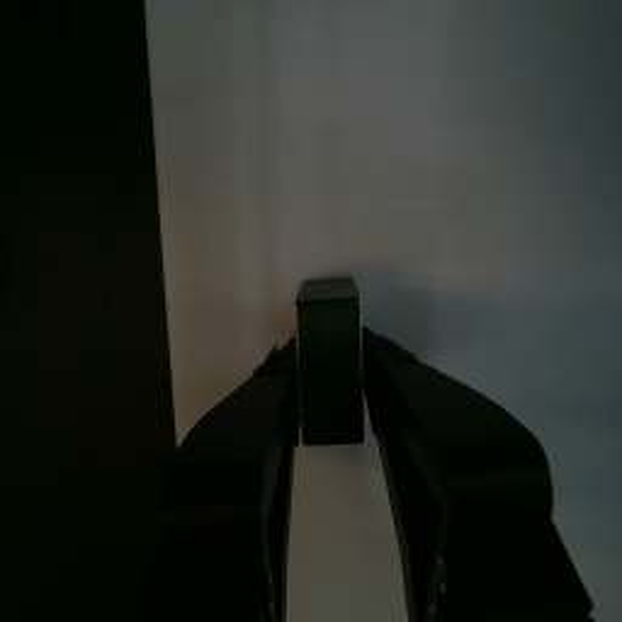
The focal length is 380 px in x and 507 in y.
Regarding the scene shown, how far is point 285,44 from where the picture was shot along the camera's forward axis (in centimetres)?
14.0

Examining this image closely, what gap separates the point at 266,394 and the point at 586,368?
5.27 inches

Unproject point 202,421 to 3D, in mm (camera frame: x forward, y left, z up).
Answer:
(88, 26, -19)

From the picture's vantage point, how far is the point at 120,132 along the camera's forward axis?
0.482 feet

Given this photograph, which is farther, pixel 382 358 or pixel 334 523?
pixel 334 523

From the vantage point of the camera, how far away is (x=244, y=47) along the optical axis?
14.1cm

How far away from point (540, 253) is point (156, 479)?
6.87 inches

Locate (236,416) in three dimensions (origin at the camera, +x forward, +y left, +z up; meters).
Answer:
(0.090, 0.018, -0.019)

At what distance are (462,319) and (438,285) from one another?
1.5cm

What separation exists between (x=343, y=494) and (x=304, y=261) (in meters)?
0.077

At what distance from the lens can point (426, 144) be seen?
0.466ft

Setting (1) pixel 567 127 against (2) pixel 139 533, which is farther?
(2) pixel 139 533

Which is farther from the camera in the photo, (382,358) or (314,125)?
(314,125)

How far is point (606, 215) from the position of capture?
0.142 meters

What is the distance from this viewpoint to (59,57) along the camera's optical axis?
5.69 inches

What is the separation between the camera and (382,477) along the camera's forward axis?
162mm

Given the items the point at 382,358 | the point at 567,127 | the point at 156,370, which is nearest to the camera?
the point at 382,358

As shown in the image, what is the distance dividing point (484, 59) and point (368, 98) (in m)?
0.043

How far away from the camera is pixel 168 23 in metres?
0.142

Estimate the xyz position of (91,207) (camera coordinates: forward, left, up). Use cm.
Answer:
(15.2, 9.0, 3.1)

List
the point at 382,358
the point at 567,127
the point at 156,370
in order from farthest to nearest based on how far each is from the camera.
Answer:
the point at 156,370, the point at 567,127, the point at 382,358

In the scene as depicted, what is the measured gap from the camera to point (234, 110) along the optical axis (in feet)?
0.473

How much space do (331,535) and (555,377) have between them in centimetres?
10.7
